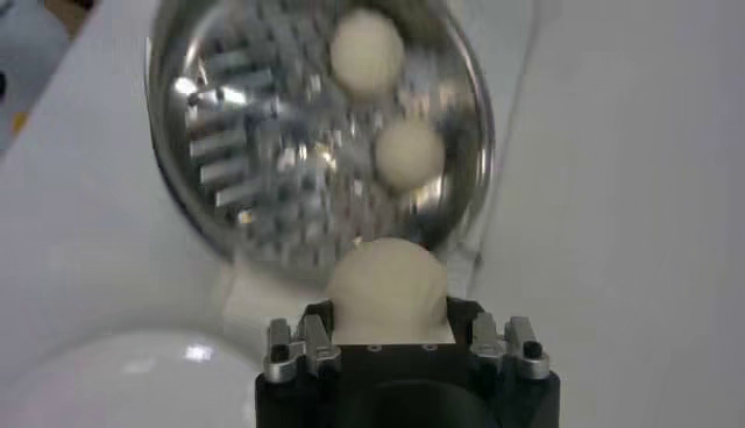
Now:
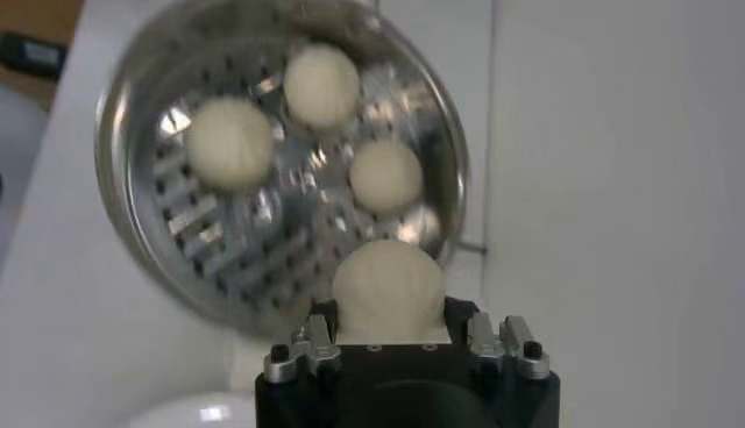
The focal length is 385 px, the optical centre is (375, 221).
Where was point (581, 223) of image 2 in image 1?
[580, 246]
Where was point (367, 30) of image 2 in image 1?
[423, 8]
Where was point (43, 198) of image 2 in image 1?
[63, 103]
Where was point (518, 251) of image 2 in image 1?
[513, 264]
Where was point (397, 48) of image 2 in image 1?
[448, 32]
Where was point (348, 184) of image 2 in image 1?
[372, 154]
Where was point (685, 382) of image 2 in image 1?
[655, 409]
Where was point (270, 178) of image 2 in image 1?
[300, 128]
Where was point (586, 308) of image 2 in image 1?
[570, 327]
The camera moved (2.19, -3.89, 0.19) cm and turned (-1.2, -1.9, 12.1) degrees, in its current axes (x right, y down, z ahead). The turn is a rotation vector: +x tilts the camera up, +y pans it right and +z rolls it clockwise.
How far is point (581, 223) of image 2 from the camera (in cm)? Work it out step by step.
Same point in image 1: (580, 246)
Lens distortion: small
With the camera's turn undone = (580, 246) rotated by (1.2, 1.9, -12.1) degrees = (596, 193)
Disparity in y = 193 - 223 = -30 px
Pixels from centre = 193 - 221 = -28 px
Depth = (focal length * move down - pixels from centre * move ahead) / disparity = (385 * (-3.89) - (-28) * 0.19) / (-30) = (-1497.65 - (-5.32)) / (-30) = -1492.33 / (-30) = 49.7 cm
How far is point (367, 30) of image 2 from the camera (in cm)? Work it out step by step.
Same point in image 1: (423, 8)
Lens distortion: small
With the camera's turn undone = (423, 8) rotated by (1.2, 1.9, -12.1) degrees = (389, -10)
Disparity in y = -10 - 30 = -40 px
Pixels from centre = -10 - 221 = -231 px
Depth = (focal length * move down - pixels from centre * move ahead) / disparity = (385 * (-3.89) - (-231) * 0.19) / (-40) = (-1497.65 - (-43.89)) / (-40) = -1453.76 / (-40) = 36.3 cm
